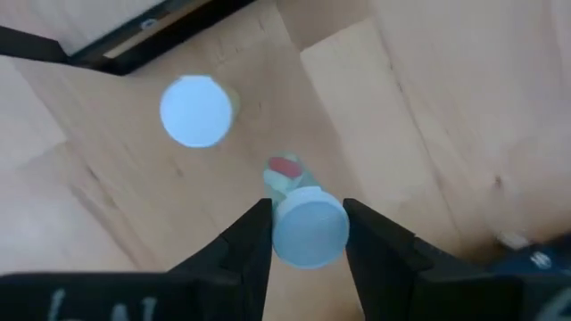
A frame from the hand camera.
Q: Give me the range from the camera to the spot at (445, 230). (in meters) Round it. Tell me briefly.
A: In this image, the depth of the spot at (445, 230) is roughly 0.19 m.
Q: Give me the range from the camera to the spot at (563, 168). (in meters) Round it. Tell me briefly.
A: In this image, the depth of the spot at (563, 168) is roughly 0.18 m.
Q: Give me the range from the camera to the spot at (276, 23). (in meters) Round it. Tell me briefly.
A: In this image, the depth of the spot at (276, 23) is roughly 0.16 m.
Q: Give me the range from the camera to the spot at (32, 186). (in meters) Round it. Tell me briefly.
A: In this image, the depth of the spot at (32, 186) is roughly 0.17 m.
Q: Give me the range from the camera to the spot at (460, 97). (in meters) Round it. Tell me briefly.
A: In this image, the depth of the spot at (460, 97) is roughly 0.17 m.
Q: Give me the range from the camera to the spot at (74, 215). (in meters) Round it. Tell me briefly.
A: In this image, the depth of the spot at (74, 215) is roughly 0.18 m.
